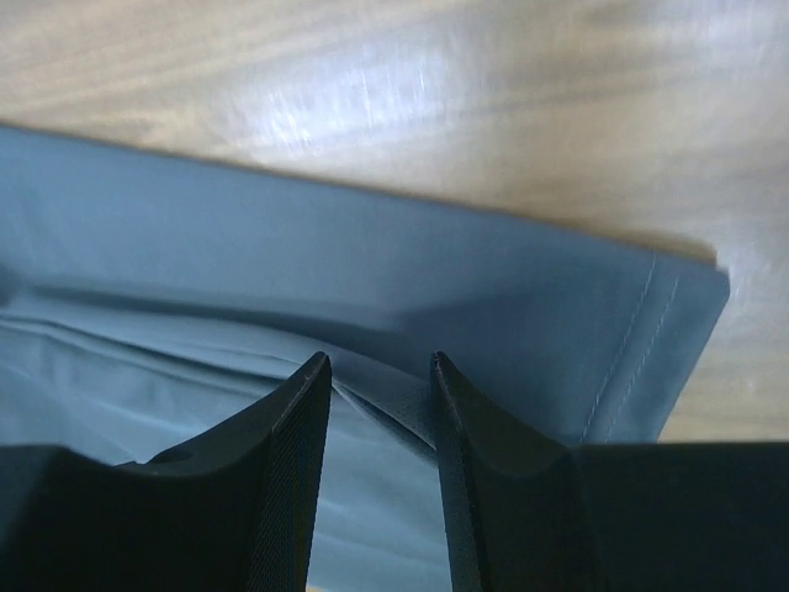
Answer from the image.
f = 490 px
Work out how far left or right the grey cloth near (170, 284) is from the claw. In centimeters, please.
left by 8.8 centimeters
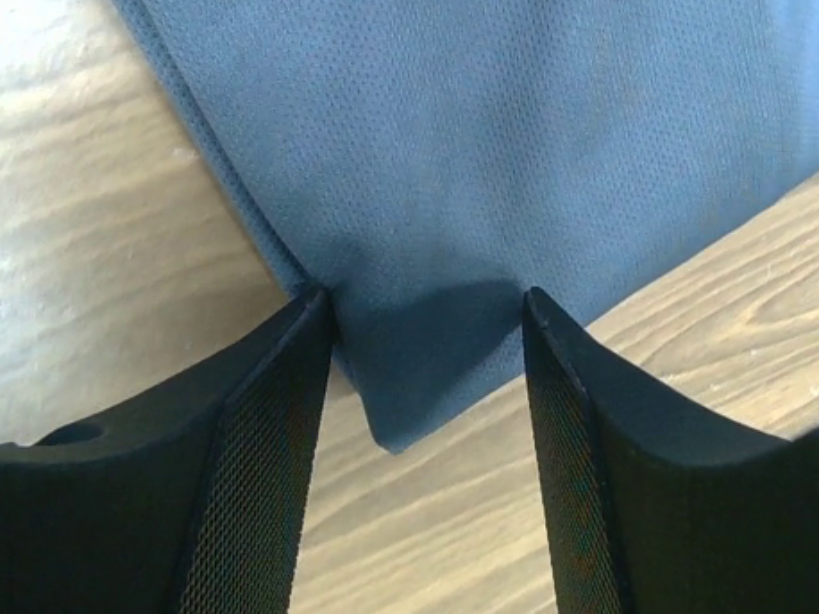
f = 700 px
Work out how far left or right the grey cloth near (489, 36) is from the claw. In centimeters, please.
right by 1.4 centimeters
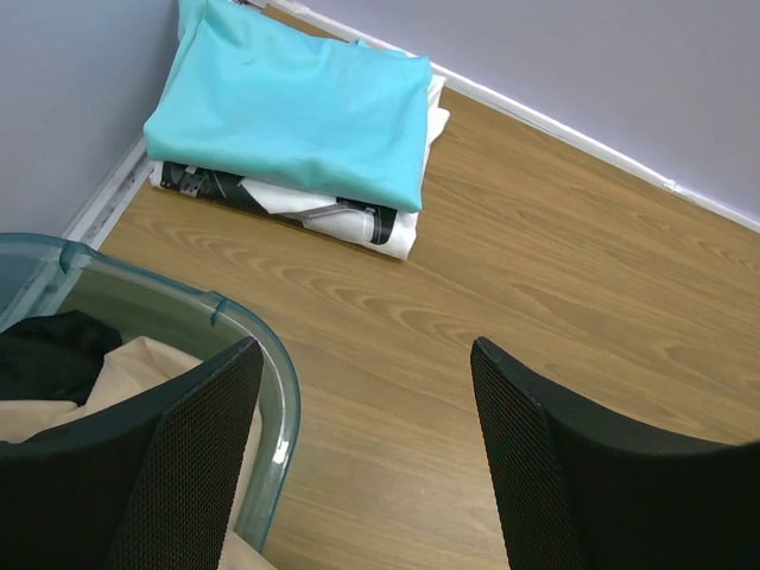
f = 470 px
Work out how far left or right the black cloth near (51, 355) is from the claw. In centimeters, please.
left by 19.8 centimeters
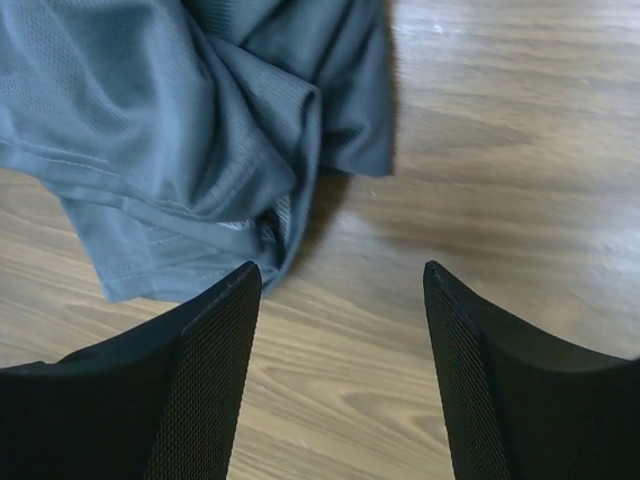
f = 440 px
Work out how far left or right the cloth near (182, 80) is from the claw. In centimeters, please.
left by 4.4 centimeters
